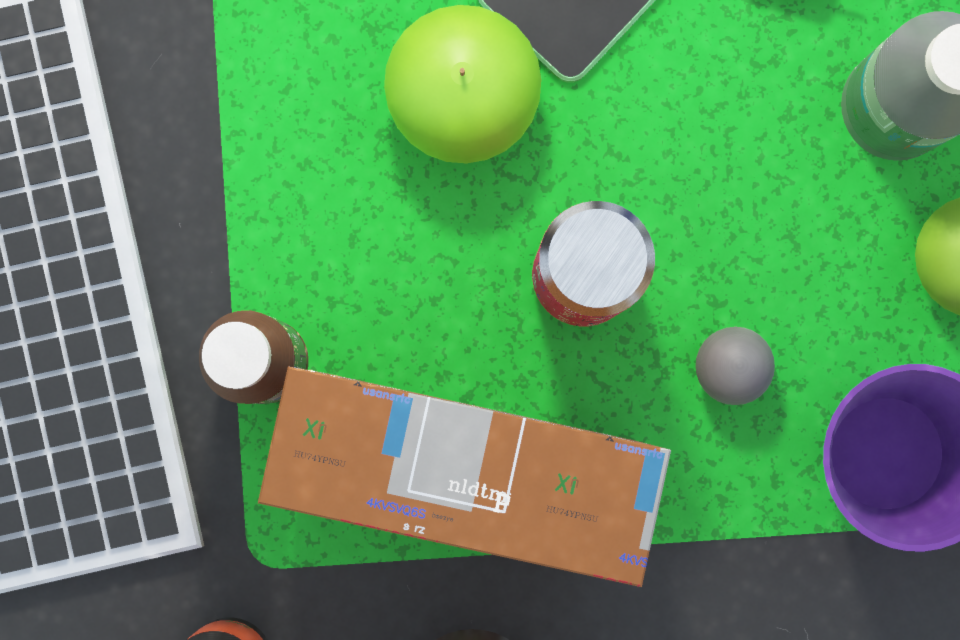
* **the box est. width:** 5.8 centimeters
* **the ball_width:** 3.9 centimeters
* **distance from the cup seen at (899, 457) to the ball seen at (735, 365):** 10.6 centimeters
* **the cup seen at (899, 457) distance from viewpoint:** 110.3 centimeters
